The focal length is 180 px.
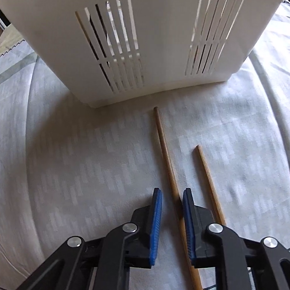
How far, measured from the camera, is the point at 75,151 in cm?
14.4

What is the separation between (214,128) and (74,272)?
13.5cm

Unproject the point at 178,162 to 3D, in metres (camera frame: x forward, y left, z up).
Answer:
(0.133, -0.025, -0.013)

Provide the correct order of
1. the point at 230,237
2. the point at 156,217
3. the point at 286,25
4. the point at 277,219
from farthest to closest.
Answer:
the point at 286,25
the point at 277,219
the point at 156,217
the point at 230,237

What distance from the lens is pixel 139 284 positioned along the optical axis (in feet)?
0.373

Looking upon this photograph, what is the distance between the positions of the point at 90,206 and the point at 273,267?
0.128 m

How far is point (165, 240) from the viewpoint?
12.0 cm

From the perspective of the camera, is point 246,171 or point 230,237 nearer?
point 230,237

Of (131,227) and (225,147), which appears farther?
(225,147)

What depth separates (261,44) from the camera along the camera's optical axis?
0.153 m

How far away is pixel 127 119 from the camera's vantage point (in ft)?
0.474

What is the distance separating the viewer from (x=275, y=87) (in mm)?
139

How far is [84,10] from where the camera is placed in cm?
5.5

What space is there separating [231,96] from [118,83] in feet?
0.317

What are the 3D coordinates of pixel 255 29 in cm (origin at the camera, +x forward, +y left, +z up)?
(7.5, -6.2, 7.1)

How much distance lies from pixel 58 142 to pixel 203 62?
0.443 feet

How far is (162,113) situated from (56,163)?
102mm

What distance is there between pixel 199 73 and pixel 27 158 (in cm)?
17.3

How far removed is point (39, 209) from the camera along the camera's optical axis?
0.447ft

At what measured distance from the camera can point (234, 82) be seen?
143 millimetres

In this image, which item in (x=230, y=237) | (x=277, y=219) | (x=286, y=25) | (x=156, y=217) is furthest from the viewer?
(x=286, y=25)

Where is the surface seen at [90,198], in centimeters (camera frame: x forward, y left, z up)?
(13.4, 4.4, -4.1)

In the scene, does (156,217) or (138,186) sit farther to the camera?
(138,186)
